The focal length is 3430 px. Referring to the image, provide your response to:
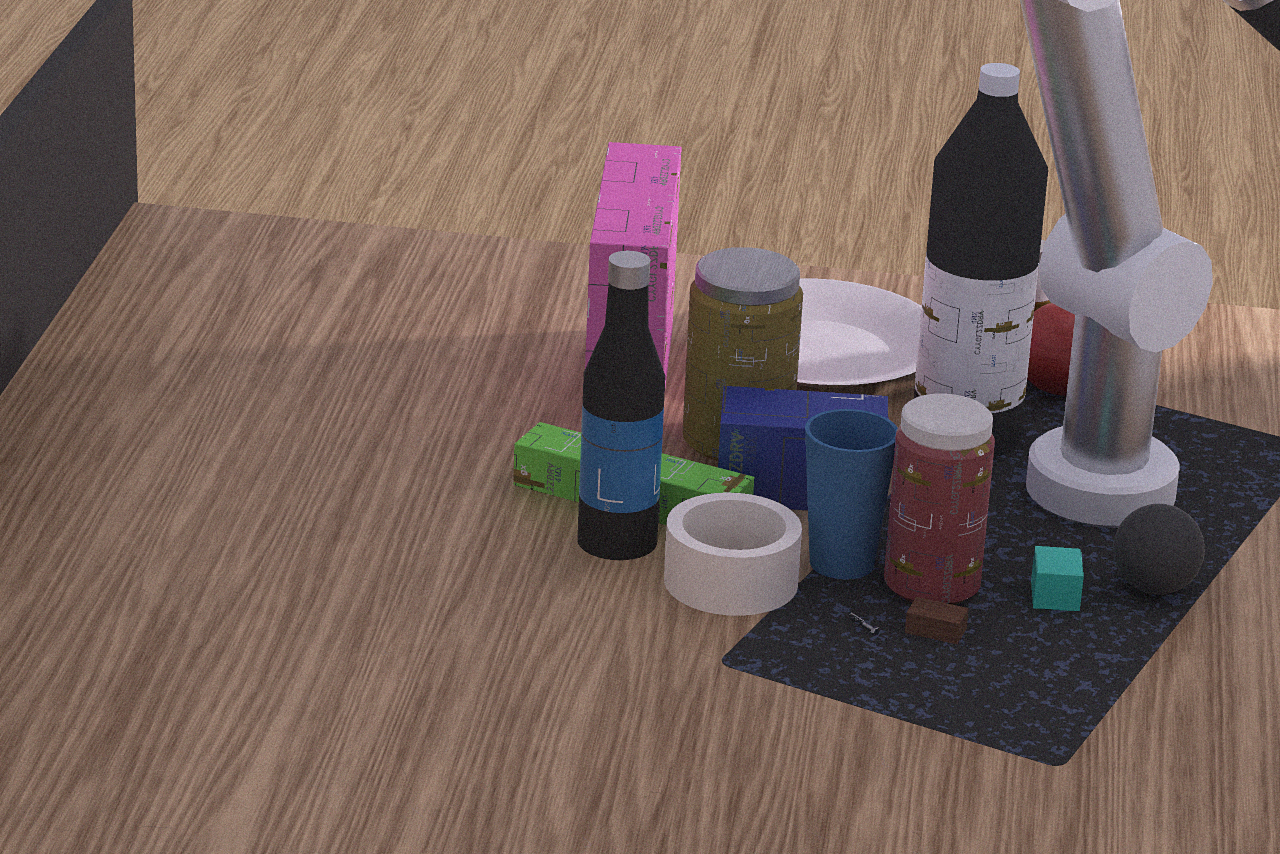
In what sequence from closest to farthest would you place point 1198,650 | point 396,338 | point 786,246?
point 1198,650, point 396,338, point 786,246

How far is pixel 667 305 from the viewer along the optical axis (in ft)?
8.908

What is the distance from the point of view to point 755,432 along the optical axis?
259.2 cm

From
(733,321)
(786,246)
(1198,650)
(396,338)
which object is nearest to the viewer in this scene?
(1198,650)

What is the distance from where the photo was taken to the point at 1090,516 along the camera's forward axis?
2.609 metres

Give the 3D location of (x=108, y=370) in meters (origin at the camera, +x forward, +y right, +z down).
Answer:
(2.787, -0.432, -0.046)

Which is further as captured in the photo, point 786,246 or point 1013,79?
point 786,246

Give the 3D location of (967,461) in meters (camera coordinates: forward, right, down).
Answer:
(2.439, 0.233, 0.025)

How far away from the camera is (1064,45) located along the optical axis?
240.9cm

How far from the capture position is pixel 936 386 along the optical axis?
2.694 m

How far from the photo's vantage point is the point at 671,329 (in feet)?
9.406

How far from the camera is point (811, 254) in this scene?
5.143 meters

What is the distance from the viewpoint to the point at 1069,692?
7.863ft

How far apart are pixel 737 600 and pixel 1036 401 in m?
0.448

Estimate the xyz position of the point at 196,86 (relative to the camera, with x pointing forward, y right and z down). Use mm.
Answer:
(5649, -731, -561)

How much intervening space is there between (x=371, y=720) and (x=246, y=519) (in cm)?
30.0

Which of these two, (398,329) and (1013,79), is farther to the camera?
(398,329)

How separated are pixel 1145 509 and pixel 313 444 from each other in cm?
65.2

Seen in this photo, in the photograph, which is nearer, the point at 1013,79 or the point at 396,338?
the point at 1013,79

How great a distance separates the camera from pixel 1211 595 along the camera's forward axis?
2529 millimetres

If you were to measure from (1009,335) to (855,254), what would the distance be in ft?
8.172

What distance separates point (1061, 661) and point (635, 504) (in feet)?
1.094

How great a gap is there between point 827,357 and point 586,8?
10.777ft
